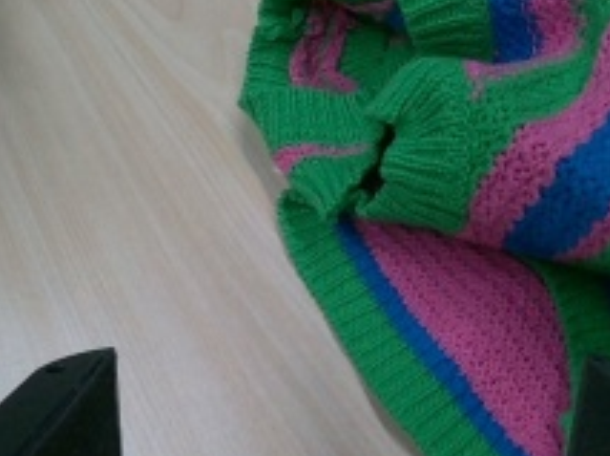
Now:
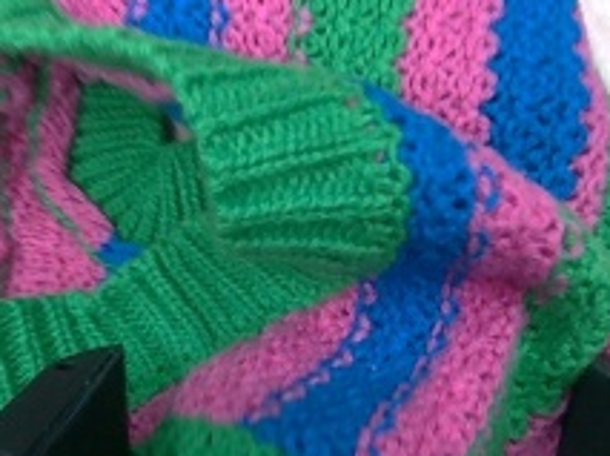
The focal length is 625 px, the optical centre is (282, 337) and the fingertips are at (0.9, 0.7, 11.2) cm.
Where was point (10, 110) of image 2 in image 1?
[313, 37]
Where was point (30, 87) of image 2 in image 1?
[323, 26]
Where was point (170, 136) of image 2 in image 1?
[387, 46]
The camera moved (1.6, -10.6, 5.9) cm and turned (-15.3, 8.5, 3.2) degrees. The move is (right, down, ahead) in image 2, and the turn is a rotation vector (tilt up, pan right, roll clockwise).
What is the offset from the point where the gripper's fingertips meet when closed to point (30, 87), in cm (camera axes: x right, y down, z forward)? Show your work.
Match in image 1: (323, 26)
Lens distortion: small
With the camera's turn undone = (323, 26) rotated by (15.3, -8.5, -3.2) degrees = (202, -222)
Disparity in y = -222 - 87 = -309 px
Pixels from centre = -222 - 337 = -559 px
Depth = (focal length · move down - pixels from centre · move ahead) / disparity = (625 · (-10.6) - (-559) · 5.9) / (-309) = (-6625 - (-3298.1)) / (-309) = -3326.9 / (-309) = 10.8 cm
Right of the camera = (x - centre x) · depth / focal length = (30 - 282) · 10.8 / 625 = -4.4 cm
Down from the camera = (y - centre y) · depth / focal length = (87 - 337) · 10.8 / 625 = -4.3 cm
Offset = (right, down, depth) - fingertips = (-4.4, -4.3, 10.8) - (0.9, 0.7, 11.2) = (-5.3, -5.0, -0.4) cm
If I closed now, would that point be between the fingertips? no
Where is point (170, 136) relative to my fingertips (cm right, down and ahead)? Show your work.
Match in image 1: (387, 46)
Lens distortion: small
With the camera's turn undone = (387, 46) rotated by (15.3, -8.5, -3.2) degrees = (279, -190)
Disparity in y = -190 - 136 = -326 px
Pixels from centre = -190 - 337 = -527 px
Depth = (focal length · move down - pixels from centre · move ahead) / disparity = (625 · (-10.6) - (-527) · 5.9) / (-326) = (-6625 - (-3109.3)) / (-326) = -3515.7 / (-326) = 10.8 cm
Right of the camera = (x - centre x) · depth / focal length = (170 - 282) · 10.8 / 625 = -1.9 cm
Down from the camera = (y - centre y) · depth / focal length = (136 - 337) · 10.8 / 625 = -3.5 cm
Offset = (right, down, depth) - fingertips = (-1.9, -3.5, 10.8) - (0.9, 0.7, 11.2) = (-2.8, -4.2, -0.4) cm
If I closed now, would that point be between the fingertips? no
